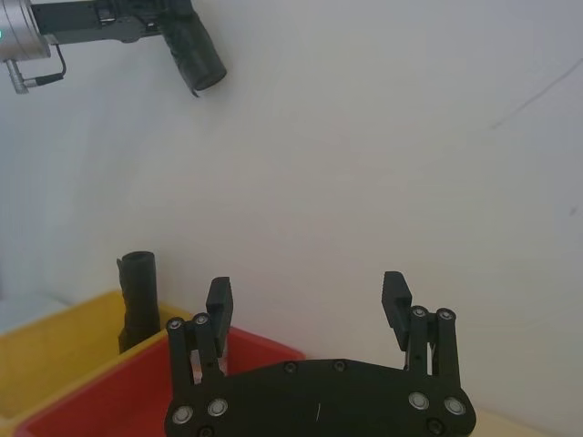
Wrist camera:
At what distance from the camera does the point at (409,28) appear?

~32.2 centimeters

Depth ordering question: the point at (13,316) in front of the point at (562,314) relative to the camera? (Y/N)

N

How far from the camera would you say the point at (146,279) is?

~47.5 centimeters

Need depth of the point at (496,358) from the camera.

~34.4 centimeters

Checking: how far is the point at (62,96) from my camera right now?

~58.3 centimeters

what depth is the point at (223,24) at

~41.5 centimeters

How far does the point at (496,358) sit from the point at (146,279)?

~41.7 centimeters

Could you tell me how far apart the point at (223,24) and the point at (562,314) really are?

~45.8 centimeters

